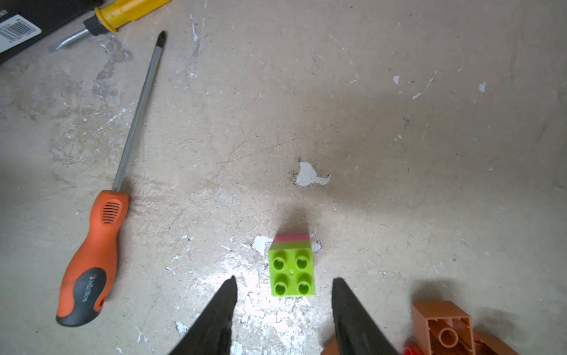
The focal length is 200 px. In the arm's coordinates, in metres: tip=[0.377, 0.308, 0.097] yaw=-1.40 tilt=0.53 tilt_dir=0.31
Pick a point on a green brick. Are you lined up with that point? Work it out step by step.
Green brick: pixel (292, 276)
Where the gripper would land: (288, 257)
Gap right in the picture ~ 0.003 m
Gap up in the picture ~ -0.013 m
Picture right, in the arm's axes = (cos(yaw), sin(yaw)) = (cos(-1.40), sin(-1.40)) = (0.170, -0.985)
Picture up, in the arm's axes = (-sin(yaw), cos(yaw)) = (0.985, 0.170)
Move = gap right * picture right + gap up * picture up = 0.003 * (0.170, -0.985) + (-0.013) * (0.985, 0.170) = (-0.012, -0.005) m
Goal = tip + move = (0.377, 0.308) + (-0.012, -0.005) = (0.365, 0.303) m
Length of the move = sqrt((-0.012)**2 + (-0.005)**2) = 0.013 m
Lined up (within 0.02 m)? 0.013 < 0.02, so yes
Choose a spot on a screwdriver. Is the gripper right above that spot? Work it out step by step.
Screwdriver: pixel (87, 282)
Where the gripper would land: (288, 257)
Gap right in the picture ~ -0.167 m
Gap up in the picture ~ -0.028 m
Picture right, in the arm's axes = (cos(yaw), sin(yaw)) = (cos(-1.40), sin(-1.40)) = (0.170, -0.985)
Picture up, in the arm's axes = (-sin(yaw), cos(yaw)) = (0.985, 0.170)
Move = gap right * picture right + gap up * picture up = -0.167 * (0.170, -0.985) + (-0.028) * (0.985, 0.170) = (-0.056, 0.160) m
Goal = tip + move = (0.377, 0.308) + (-0.056, 0.160) = (0.321, 0.468) m
Length of the move = sqrt((-0.056)**2 + 0.160**2) = 0.170 m
Lined up (within 0.02 m)? 0.170 >= 0.02, so no
